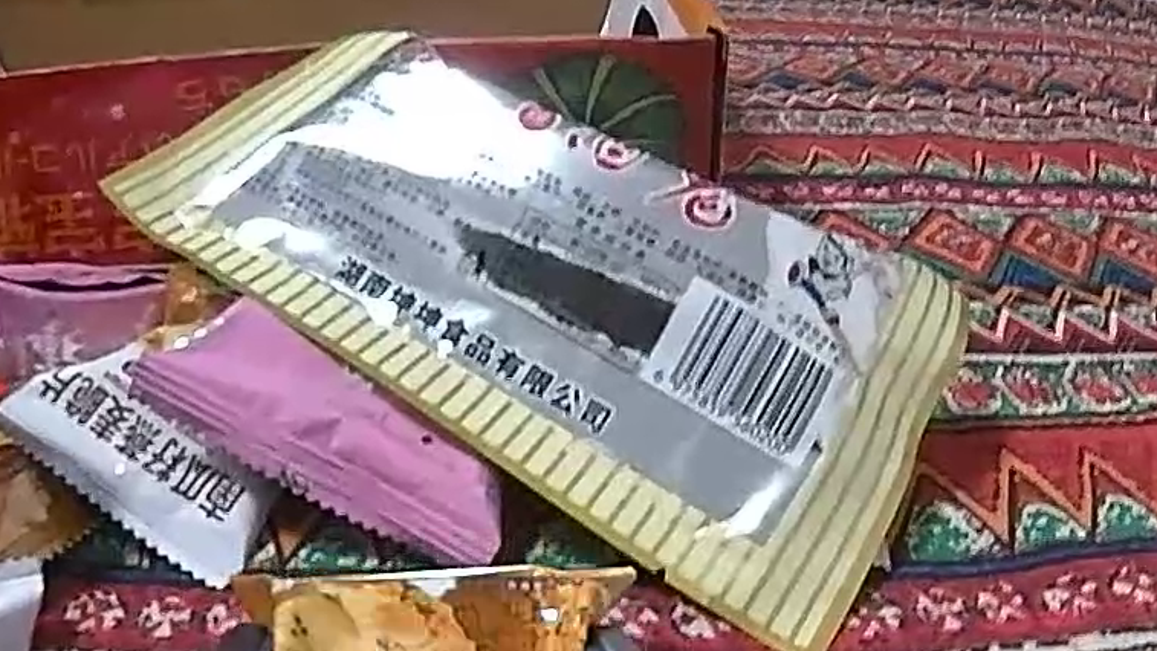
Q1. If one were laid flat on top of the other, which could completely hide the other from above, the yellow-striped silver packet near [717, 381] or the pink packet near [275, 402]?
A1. The yellow-striped silver packet.

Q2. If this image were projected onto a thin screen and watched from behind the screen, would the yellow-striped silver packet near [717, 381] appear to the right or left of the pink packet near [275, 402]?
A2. Left.

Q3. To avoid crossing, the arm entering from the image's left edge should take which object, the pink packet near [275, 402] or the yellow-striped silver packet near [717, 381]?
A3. The pink packet.

